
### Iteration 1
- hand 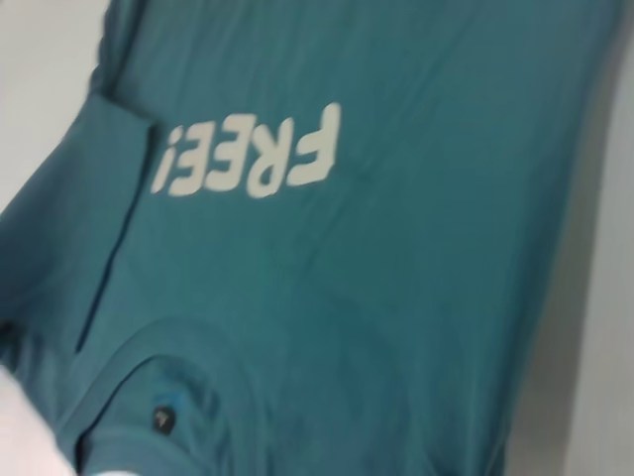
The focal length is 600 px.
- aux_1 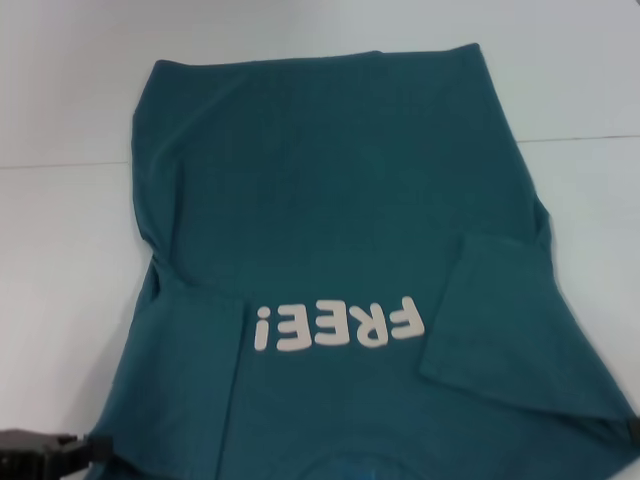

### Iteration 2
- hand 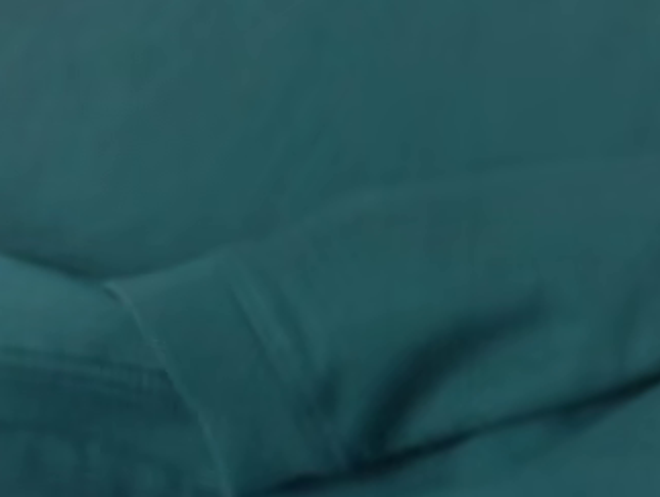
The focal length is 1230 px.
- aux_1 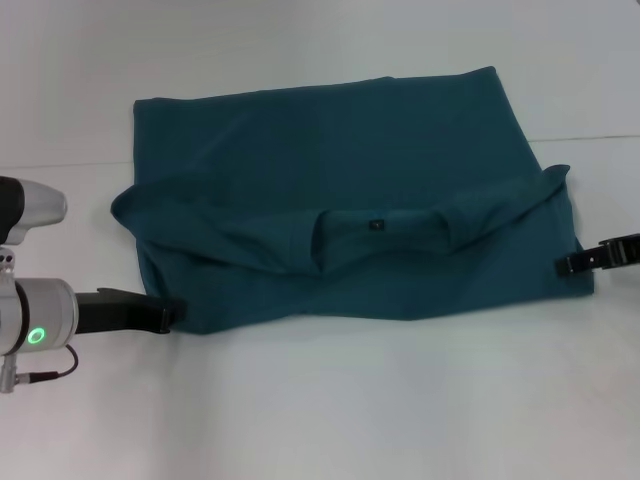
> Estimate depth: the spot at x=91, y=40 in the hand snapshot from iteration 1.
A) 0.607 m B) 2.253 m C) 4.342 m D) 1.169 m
A
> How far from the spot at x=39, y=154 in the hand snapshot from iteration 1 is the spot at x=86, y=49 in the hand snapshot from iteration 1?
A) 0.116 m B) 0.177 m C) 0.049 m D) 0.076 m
A
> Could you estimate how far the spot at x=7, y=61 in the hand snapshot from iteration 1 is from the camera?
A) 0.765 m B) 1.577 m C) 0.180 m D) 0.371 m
A
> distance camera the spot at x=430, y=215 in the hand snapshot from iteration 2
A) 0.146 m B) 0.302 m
B
